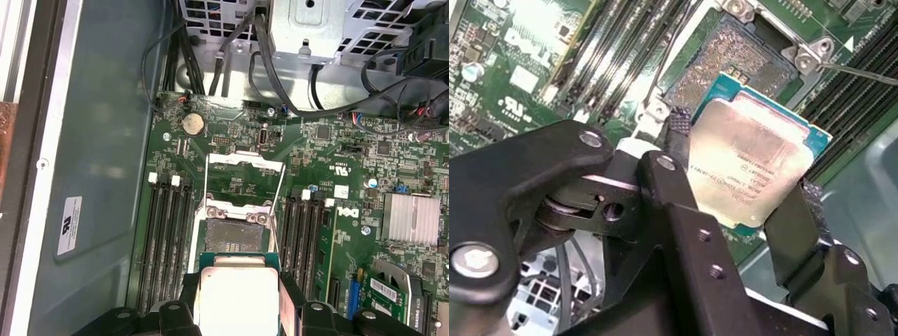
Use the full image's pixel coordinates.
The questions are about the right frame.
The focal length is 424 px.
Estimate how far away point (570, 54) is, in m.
0.222
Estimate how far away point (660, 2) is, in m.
0.212
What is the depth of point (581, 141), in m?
0.103
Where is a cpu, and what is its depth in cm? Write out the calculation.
Position in the image: (753, 158)
Opposite edges: (690, 128), (791, 187)
Size in the image = sqrt((791 - 690)**2 + (187 - 128)**2) = 117 px
Physical size ~ 4.1 cm
Depth = focal length * physical size / size in the image = 424 * 4.1 / 117 = 14.9 cm
